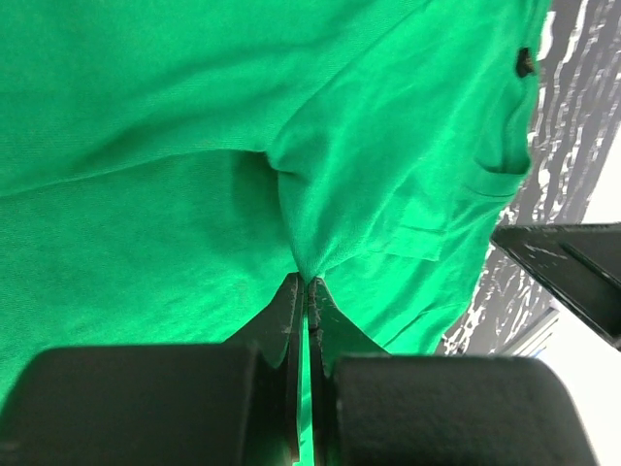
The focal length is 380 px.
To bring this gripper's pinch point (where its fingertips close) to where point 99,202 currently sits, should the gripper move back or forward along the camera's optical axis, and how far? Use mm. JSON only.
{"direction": "back", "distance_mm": 25}

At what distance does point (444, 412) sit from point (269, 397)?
0.024m

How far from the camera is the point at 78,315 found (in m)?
0.133

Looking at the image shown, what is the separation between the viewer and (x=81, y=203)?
0.121m

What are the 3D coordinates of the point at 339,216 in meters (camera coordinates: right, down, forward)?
(0.012, -0.009, 0.169)

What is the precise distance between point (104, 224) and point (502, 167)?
0.268m

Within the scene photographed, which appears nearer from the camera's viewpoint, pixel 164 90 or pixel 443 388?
pixel 443 388

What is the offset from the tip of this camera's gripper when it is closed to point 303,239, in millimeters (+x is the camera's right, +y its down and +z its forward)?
(-2, -18, 5)

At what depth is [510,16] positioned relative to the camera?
20.8 cm

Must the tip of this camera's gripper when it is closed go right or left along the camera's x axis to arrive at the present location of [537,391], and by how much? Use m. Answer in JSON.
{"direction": "right", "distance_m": 0.021}

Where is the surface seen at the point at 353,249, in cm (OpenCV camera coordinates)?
(1.9, 0.6, 17.3)

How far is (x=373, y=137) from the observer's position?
0.183m

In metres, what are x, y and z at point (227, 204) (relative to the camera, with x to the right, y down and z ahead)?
(-0.034, -0.013, 0.154)

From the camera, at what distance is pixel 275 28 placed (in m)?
0.136

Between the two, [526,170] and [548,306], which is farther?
[548,306]

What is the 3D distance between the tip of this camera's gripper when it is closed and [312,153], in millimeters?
55

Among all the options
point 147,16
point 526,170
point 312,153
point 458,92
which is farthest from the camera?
point 526,170

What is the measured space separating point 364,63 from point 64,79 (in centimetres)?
11.6

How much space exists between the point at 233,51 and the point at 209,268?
0.276 feet

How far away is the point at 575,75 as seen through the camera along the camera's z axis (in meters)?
0.317

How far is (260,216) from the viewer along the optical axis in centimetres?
16.6

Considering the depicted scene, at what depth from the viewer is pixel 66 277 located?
126 millimetres

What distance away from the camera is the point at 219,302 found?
0.170 meters

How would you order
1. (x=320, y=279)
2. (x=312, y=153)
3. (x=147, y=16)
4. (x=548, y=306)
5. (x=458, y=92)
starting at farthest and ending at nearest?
(x=548, y=306), (x=458, y=92), (x=312, y=153), (x=320, y=279), (x=147, y=16)

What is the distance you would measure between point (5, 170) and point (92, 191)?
2.4 cm

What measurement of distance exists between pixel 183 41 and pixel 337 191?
0.280 ft

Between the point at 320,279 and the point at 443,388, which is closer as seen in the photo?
the point at 443,388
